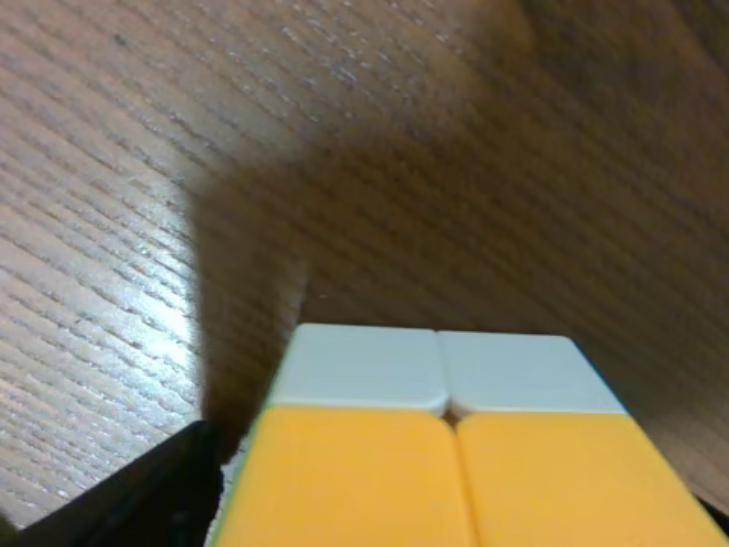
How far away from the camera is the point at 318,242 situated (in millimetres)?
84

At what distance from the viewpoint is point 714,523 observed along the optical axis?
53mm

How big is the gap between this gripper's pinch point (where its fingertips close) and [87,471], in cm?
6.0

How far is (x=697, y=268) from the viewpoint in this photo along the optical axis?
8.4 cm

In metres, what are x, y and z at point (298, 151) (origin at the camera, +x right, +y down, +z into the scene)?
(-0.010, -0.020, 0.080)

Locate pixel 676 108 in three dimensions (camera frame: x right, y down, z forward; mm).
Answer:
(50, -26, 76)

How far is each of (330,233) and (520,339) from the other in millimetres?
38

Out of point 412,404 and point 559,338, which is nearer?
point 412,404

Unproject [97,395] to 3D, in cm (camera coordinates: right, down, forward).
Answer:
(-5.1, 2.3, 9.6)

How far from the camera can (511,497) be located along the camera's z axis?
53 mm

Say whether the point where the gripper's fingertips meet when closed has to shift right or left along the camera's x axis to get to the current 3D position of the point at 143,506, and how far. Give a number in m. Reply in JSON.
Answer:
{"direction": "left", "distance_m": 0.034}

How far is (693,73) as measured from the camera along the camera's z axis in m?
0.074

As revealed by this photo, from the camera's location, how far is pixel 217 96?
7.7 cm

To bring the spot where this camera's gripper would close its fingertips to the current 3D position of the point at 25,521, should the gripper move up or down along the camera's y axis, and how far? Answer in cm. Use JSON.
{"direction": "down", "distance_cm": 1.9}

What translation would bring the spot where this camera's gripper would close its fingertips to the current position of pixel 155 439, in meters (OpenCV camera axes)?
(-0.044, -0.001, 0.003)

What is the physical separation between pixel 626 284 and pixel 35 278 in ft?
0.341

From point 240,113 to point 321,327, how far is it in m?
0.038

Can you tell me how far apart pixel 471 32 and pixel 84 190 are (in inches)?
2.62

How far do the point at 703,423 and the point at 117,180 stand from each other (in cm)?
11.8

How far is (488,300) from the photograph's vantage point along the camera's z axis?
0.287 ft

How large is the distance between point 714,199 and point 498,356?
4.5 centimetres

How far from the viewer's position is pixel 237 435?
0.098 metres

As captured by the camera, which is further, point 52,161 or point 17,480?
point 17,480

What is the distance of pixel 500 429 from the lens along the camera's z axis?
0.063 metres

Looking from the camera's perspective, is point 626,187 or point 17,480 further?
point 17,480
